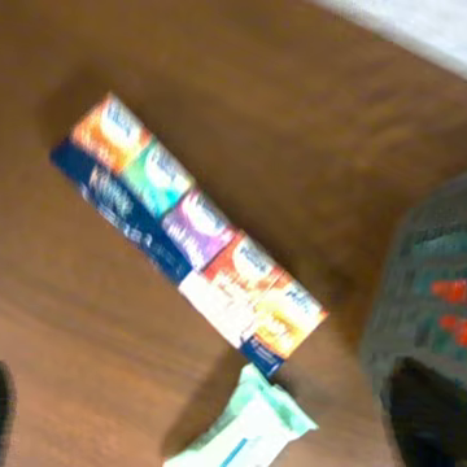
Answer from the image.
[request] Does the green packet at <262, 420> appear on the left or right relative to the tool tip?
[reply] Right.
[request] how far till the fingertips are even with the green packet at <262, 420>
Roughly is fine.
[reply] 19 centimeters.
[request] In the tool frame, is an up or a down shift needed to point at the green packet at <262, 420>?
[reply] Down.
